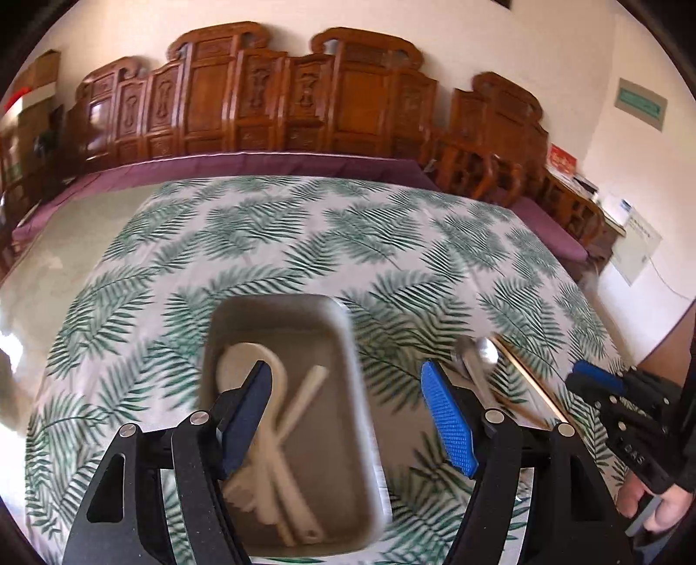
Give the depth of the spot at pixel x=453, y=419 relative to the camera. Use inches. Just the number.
3.3

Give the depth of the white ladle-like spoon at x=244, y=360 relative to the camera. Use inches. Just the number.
8.0

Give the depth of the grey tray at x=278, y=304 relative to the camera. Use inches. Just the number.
9.4

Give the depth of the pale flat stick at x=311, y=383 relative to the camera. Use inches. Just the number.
9.0

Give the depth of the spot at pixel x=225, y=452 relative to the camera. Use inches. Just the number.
2.6

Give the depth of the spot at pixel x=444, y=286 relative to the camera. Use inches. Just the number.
14.3

